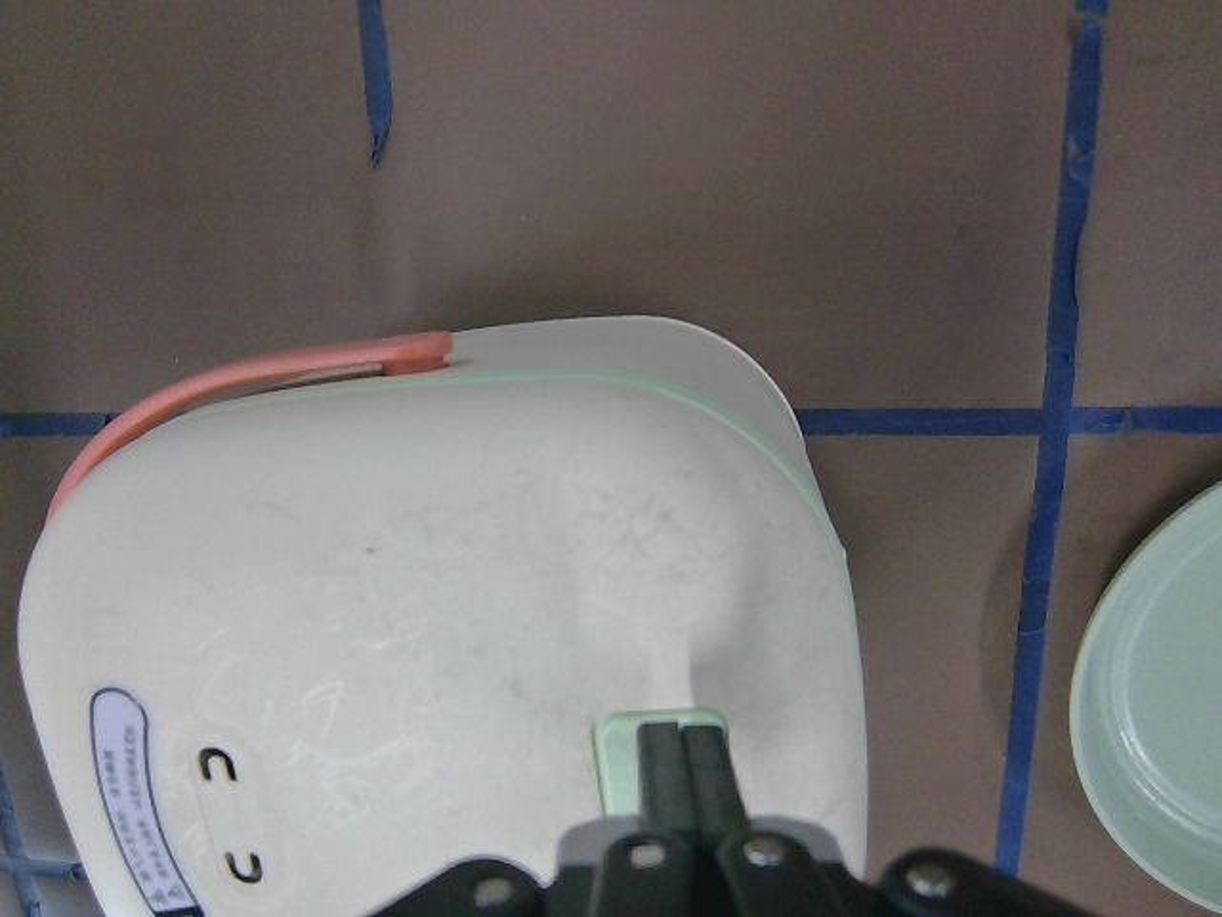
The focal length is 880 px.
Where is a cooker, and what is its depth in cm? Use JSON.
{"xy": [438, 614], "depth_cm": 16.7}
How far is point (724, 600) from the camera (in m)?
0.162
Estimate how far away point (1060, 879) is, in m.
0.369
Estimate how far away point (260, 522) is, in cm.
17.0
